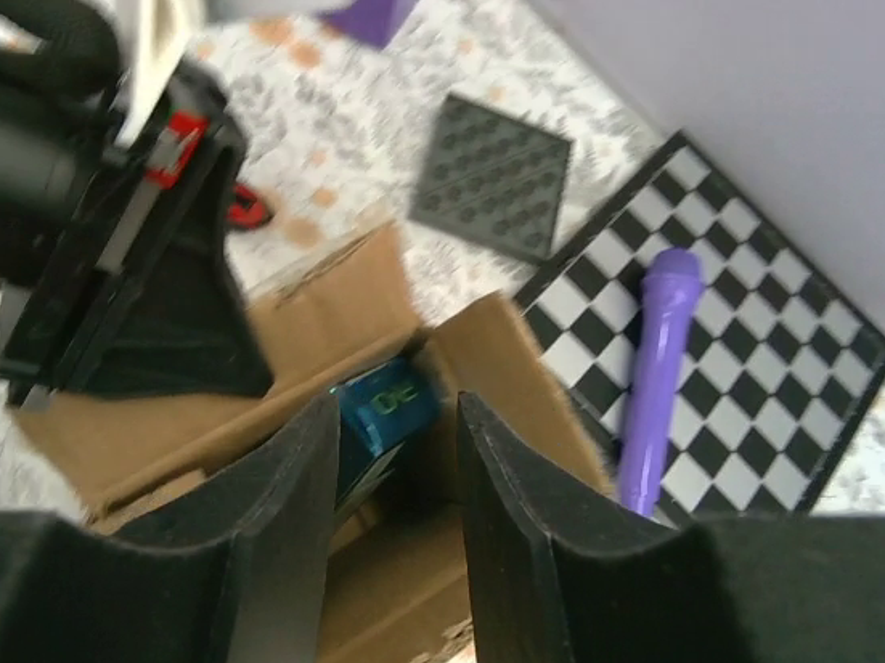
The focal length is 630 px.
1. The purple stand located at (672, 284) — how far ahead of the fingertips along the approach axis?
Around 0.281 m.
2. Can you tell me the distance from the gripper's fingers to the box located at (344, 318)?
Around 0.116 m.
3. Where does the purple stand located at (672, 284) sit, left or right, with respect to the gripper?
Right.
